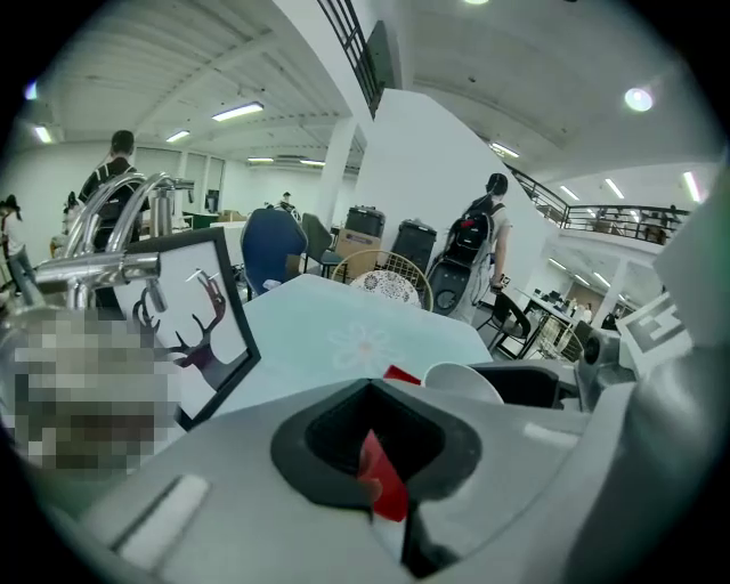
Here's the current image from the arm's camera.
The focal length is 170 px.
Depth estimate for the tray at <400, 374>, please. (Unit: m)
about 0.27m
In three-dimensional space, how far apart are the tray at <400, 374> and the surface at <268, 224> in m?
about 1.05m
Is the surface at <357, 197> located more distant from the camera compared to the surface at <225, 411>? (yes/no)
yes
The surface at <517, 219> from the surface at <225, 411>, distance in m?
about 3.91m
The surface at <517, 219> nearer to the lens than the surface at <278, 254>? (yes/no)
no
